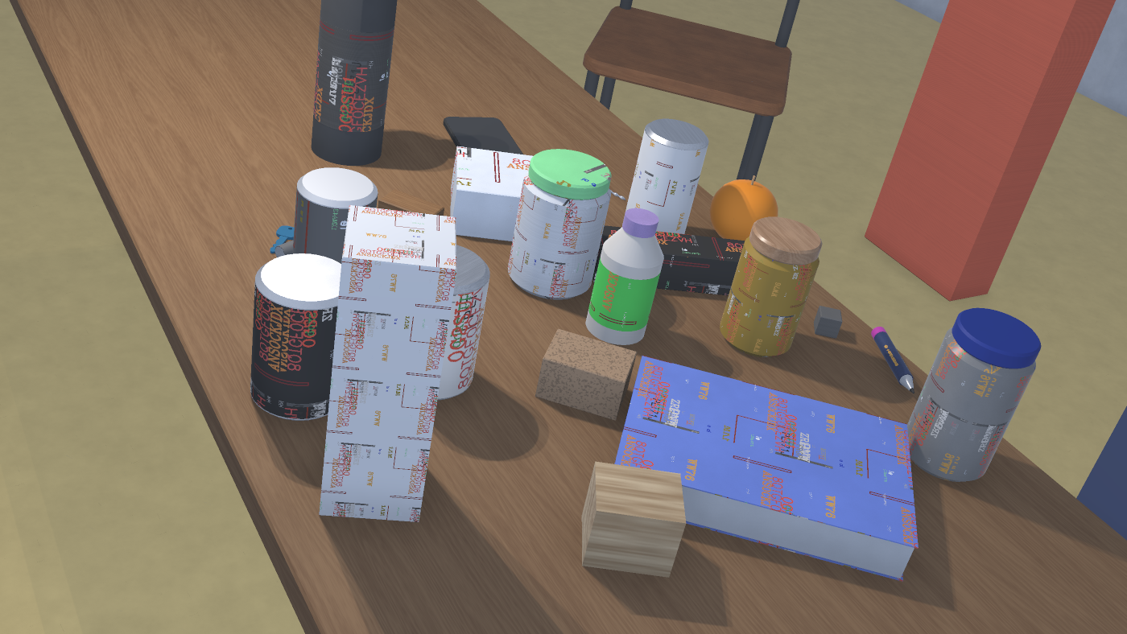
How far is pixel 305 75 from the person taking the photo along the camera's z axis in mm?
1456

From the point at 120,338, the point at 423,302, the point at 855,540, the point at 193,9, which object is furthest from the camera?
the point at 120,338

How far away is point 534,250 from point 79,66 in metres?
0.634

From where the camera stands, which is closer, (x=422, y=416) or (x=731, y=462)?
(x=422, y=416)

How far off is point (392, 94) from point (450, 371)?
608mm

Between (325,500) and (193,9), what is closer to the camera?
(325,500)

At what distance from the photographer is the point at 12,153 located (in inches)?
105.43

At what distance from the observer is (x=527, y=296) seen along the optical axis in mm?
1122

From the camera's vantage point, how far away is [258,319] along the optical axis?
87.5 cm

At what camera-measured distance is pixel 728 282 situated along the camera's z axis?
1181mm

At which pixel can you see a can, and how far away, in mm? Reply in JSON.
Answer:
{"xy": [295, 335], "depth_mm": 866}

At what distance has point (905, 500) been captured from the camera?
0.908 meters

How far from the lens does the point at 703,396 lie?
38.42 inches

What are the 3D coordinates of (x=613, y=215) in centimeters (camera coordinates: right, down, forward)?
(5.5, -11.0, 129.2)

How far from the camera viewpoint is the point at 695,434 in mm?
931

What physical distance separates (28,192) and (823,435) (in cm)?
212.1

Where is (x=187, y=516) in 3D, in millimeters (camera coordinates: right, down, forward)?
(-584, 309, 1848)

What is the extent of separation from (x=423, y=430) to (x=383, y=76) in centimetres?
56.1
